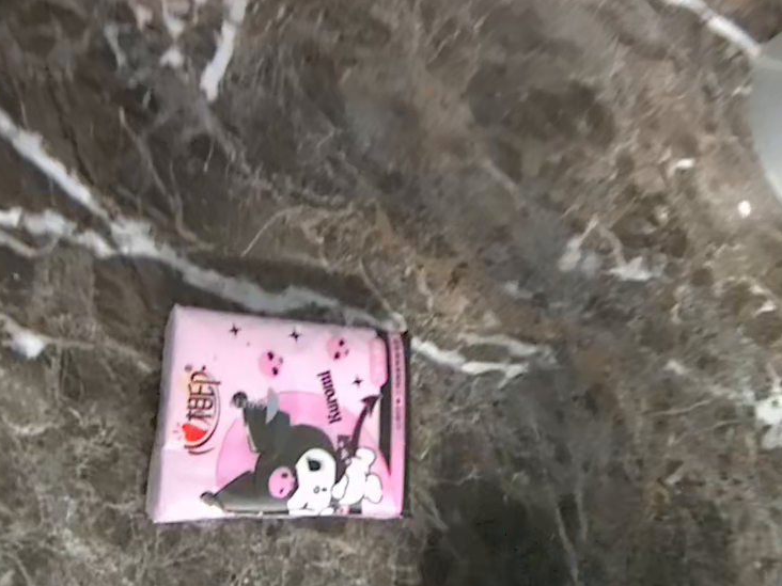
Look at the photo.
I'm about to grab the pink tissue pack. How wide is it?
a: 6.9 cm
b: 12.1 cm
-> a: 6.9 cm
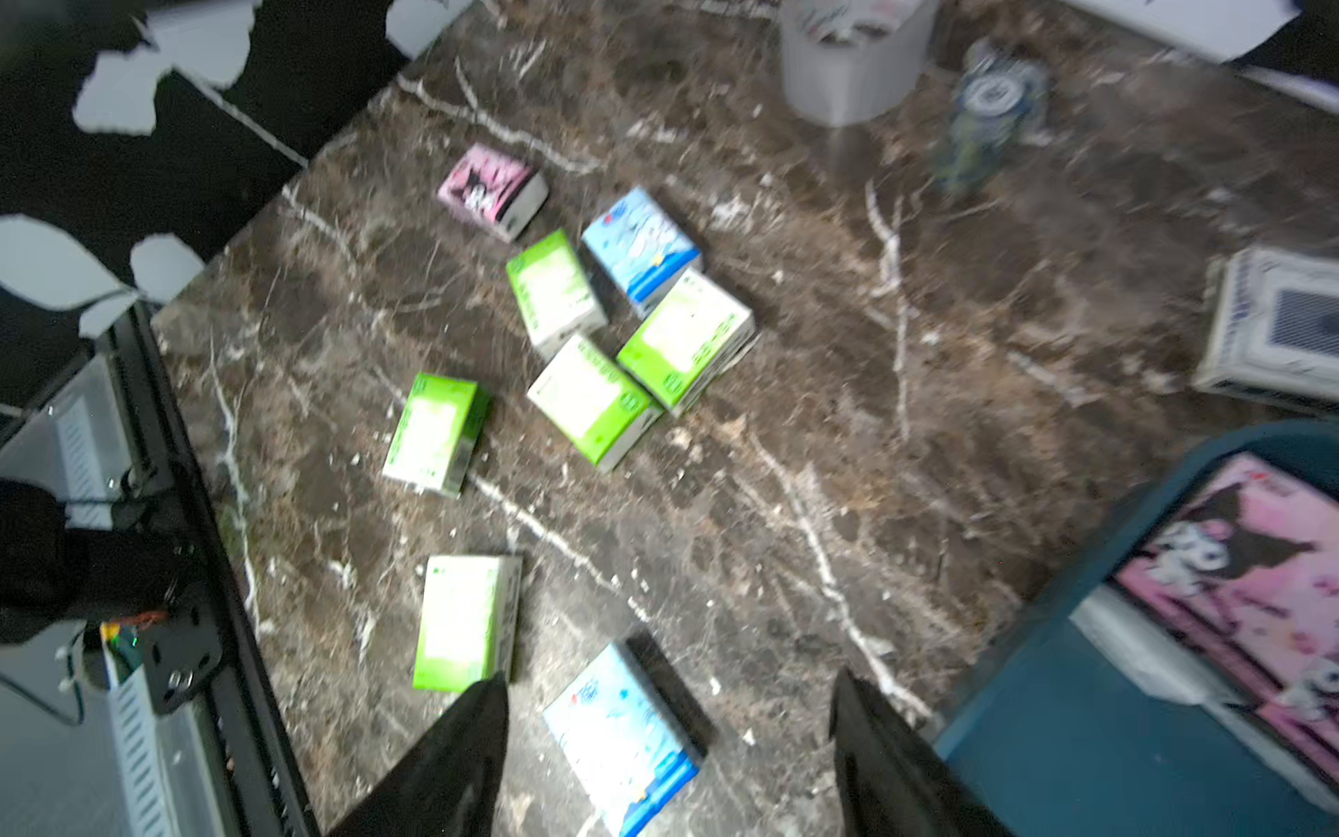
I'm about to grab the box located at (588, 396). How wide is it?
a: 5.2 cm
b: 3.0 cm
-> a: 5.2 cm
